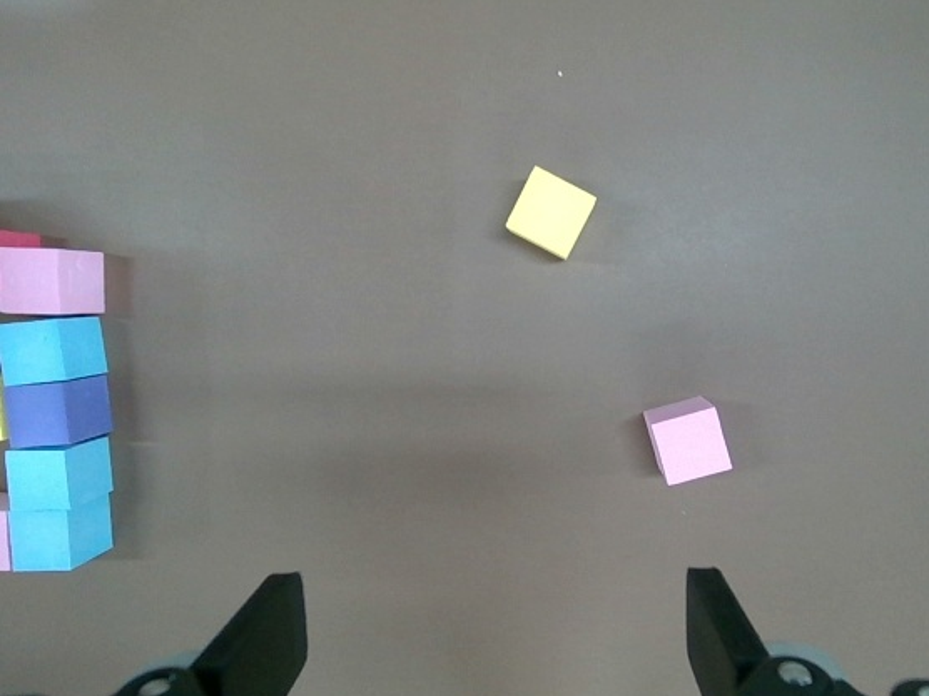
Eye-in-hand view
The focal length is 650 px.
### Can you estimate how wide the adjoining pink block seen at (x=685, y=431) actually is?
6.1 centimeters

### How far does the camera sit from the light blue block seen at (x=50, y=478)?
61.6 centimeters

